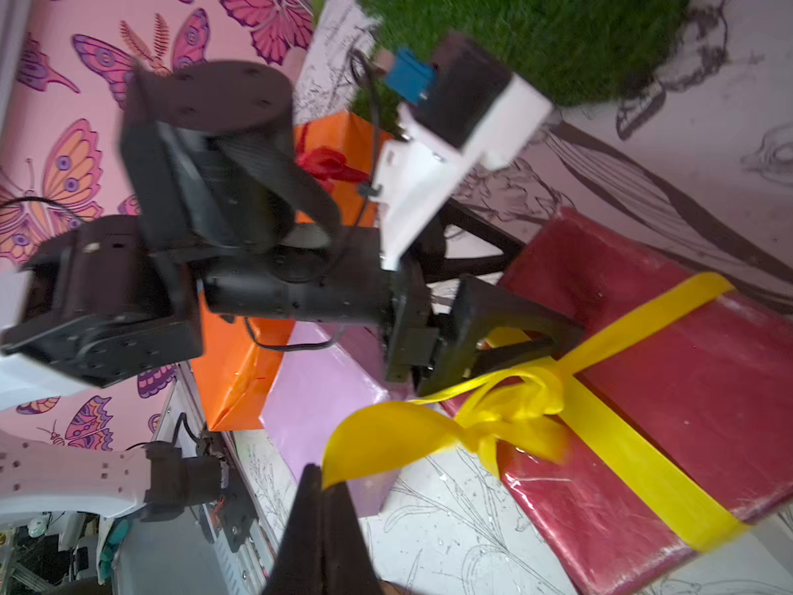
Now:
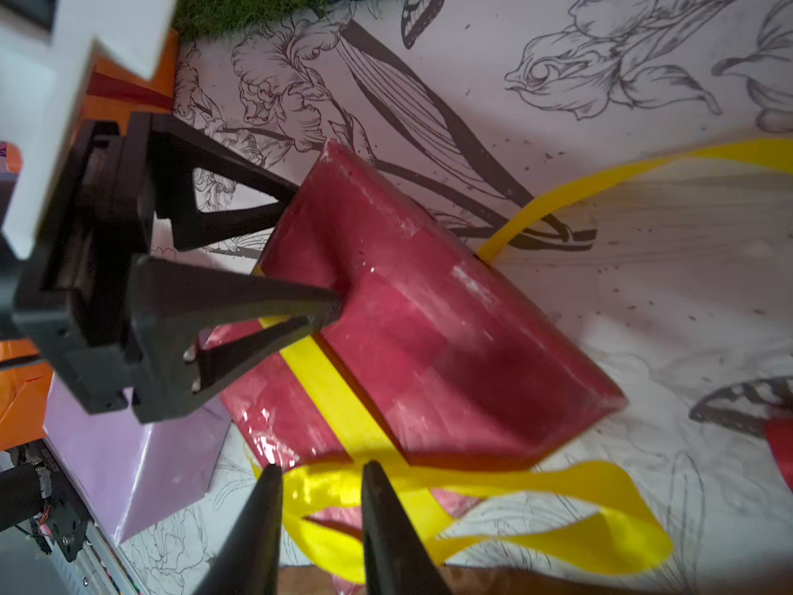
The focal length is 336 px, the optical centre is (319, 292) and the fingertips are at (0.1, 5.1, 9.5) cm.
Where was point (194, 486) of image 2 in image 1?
[375, 498]
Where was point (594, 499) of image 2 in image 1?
out of view
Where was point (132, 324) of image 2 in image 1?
[455, 314]
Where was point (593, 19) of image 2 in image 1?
out of view
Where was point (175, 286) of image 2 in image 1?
[489, 292]
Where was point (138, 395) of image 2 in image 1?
[428, 372]
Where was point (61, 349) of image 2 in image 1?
[407, 325]
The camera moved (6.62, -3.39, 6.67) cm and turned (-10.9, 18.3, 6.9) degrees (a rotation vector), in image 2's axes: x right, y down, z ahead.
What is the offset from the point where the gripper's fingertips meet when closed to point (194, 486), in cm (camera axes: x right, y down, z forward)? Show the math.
Same point in image 1: (375, 498)
Lens distortion: small
Corrected for the turn = (375, 498) rotated by (10.9, -18.3, -6.9) degrees = (285, 415)
Disparity in x = 285 - 194 = 91 px
Pixels from centre = 285 - 319 = -34 px
Depth = (focal length * move right - pixels from centre * move ahead) / disparity = (336 * 6.62 - (-34) * 6.67) / 91 = (2224.32 - (-226.78)) / 91 = 2451.1 / 91 = 26.9 cm
Right of the camera: about -10.0 cm
Down from the camera: about 14.5 cm
Offset = (right, down, depth) - fingertips = (-10.0, 14.5, 26.9) - (0.1, 5.1, 9.5) = (-10.1, 9.4, 17.4) cm
Between the fingers? no
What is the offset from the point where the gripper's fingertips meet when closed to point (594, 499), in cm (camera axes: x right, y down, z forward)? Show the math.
Same point in image 1: out of view, so can't triangulate
Depth by eye: about 10.1 cm
Right of the camera: about 8.3 cm
Down from the camera: about 5.8 cm
Offset = (right, down, depth) - fingertips = (8.3, 5.8, 10.1) - (0.1, 5.1, 9.5) = (8.2, 0.7, 0.6) cm
Between the fingers? no
